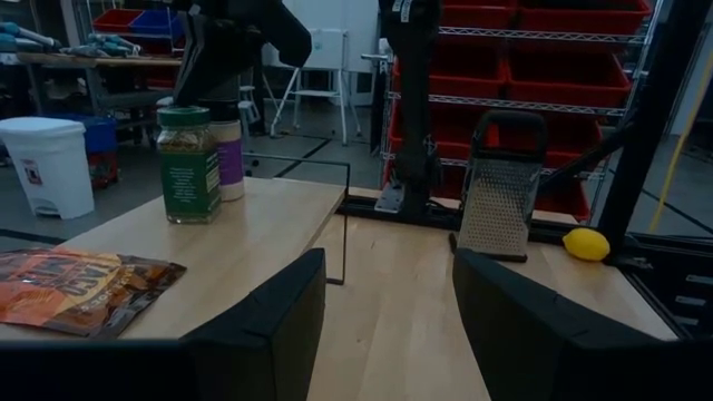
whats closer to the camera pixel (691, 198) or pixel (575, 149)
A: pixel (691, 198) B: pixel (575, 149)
B: pixel (575, 149)
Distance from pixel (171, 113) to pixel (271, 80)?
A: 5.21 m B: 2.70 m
A: 5.21 m
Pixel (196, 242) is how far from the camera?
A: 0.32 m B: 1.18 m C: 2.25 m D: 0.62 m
A: 0.32 m
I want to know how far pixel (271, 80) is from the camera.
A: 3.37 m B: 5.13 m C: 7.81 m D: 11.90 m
B: 5.13 m
